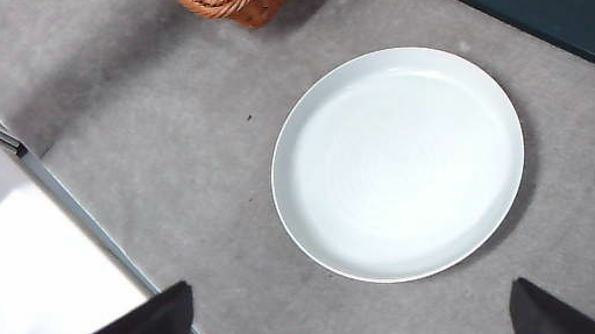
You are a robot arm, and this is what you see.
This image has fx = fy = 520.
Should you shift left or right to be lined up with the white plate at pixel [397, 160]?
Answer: Right
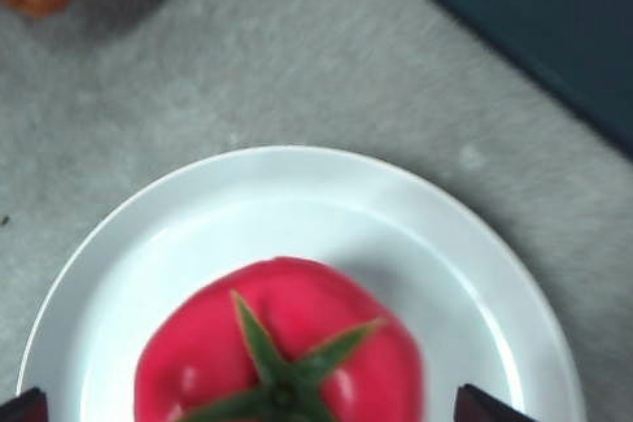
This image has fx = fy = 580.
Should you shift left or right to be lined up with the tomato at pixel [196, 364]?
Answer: Left
